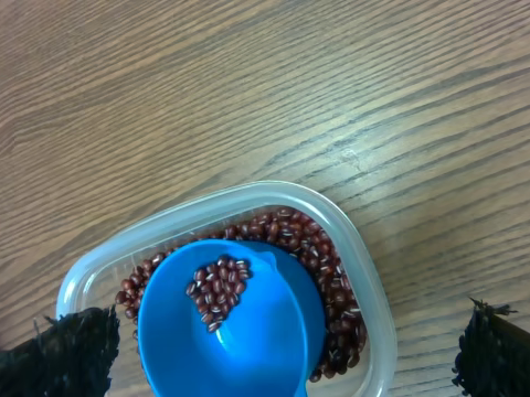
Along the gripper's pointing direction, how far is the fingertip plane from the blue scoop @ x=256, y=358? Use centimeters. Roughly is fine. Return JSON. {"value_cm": 7}
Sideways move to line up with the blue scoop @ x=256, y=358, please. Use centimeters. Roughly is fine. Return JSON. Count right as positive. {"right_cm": -2}
